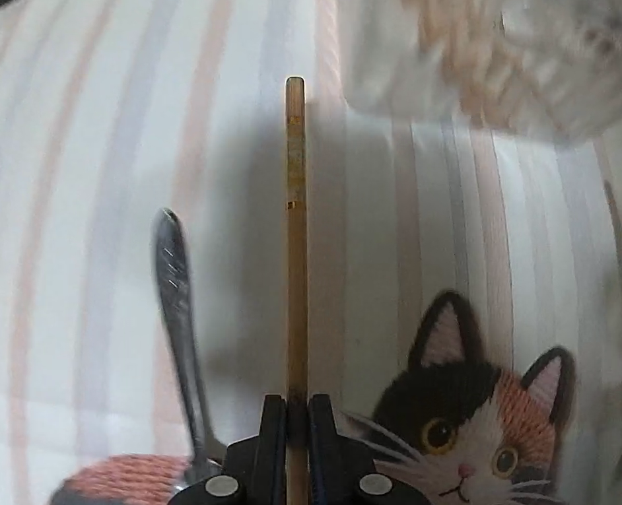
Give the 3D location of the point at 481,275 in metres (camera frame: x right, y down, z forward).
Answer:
(0.079, 0.009, 0.177)

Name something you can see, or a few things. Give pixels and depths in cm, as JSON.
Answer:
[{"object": "lone metal spoon", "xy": [180, 340], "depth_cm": 15.9}, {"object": "wooden chopstick", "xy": [295, 262], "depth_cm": 12.8}, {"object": "striped mat", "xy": [25, 196], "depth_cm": 17.1}]

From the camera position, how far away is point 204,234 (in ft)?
0.56

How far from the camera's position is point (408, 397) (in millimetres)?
159

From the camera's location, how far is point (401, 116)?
19.4cm

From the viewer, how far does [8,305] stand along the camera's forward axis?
0.512 ft

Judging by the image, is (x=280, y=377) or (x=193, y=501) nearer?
(x=193, y=501)

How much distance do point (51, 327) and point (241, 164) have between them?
0.12 meters

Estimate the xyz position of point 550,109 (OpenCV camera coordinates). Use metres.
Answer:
(0.121, -0.076, 0.171)

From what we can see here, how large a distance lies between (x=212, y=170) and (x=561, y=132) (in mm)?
189

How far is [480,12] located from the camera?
0.12 metres

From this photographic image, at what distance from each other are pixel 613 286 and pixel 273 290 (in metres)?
0.19

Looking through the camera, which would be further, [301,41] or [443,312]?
[301,41]

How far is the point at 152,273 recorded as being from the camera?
166mm

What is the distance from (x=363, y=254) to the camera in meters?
0.17

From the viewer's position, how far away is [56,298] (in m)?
0.16

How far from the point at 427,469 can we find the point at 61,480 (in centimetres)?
16.6
